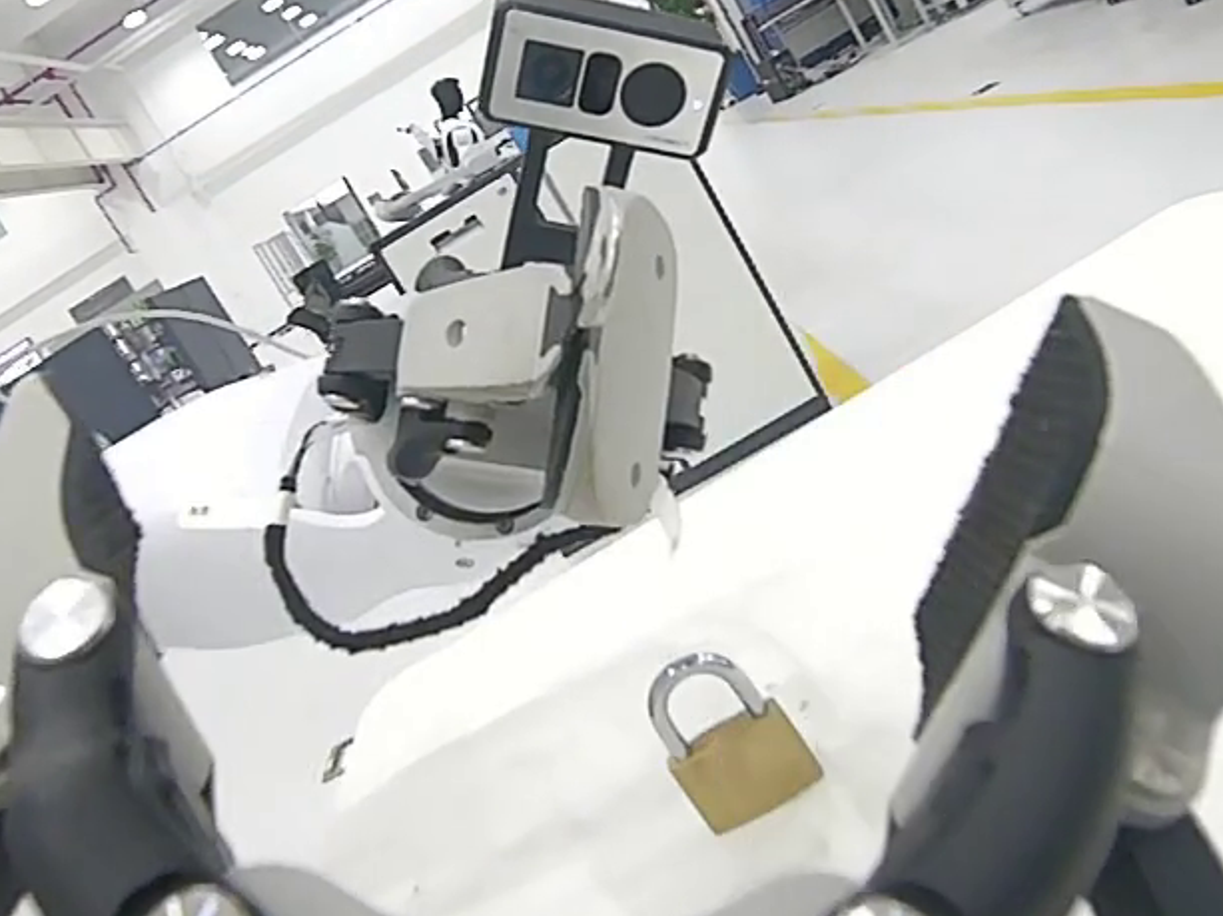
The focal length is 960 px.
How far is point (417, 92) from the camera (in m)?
5.736
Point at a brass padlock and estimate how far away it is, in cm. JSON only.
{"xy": [751, 763], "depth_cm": 32.6}
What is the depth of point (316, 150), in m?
5.780
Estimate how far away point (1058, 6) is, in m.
4.447
